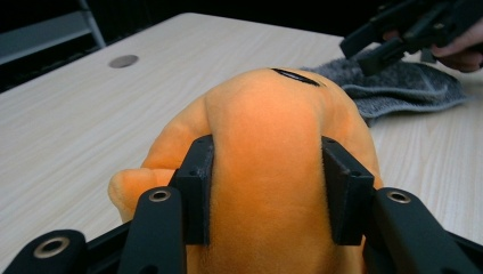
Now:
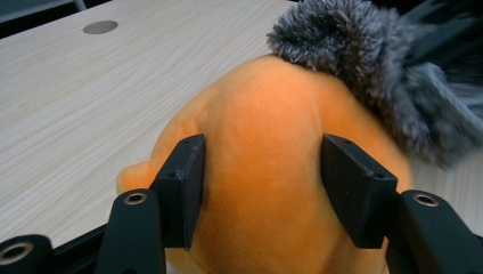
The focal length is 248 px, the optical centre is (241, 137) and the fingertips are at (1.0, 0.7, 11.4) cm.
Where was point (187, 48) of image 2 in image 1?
[200, 77]
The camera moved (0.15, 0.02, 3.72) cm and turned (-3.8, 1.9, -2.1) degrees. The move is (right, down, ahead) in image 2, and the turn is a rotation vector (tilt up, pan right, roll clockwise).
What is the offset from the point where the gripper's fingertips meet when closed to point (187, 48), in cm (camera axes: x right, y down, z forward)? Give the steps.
Same point in image 1: (200, 77)
Lens distortion: small
With the camera's turn undone = (200, 77) rotated by (3.8, -1.9, 2.1) degrees = (193, 57)
Shift in y = 57 - 48 = 9 px, too small to triangulate
Estimated depth ≈ 32.3 cm
Right of the camera = (x - centre x) × depth / focal length = (187 - 241) × 32.3 / 248 = -7.0 cm
Down from the camera = (y - centre y) × depth / focal length = (48 - 137) × 32.3 / 248 = -11.6 cm
Offset = (right, down, depth) - fingertips = (-7.0, -11.6, 32.3) - (1.0, 0.7, 11.4) = (-8.0, -12.3, 20.9) cm
Between the fingers? no
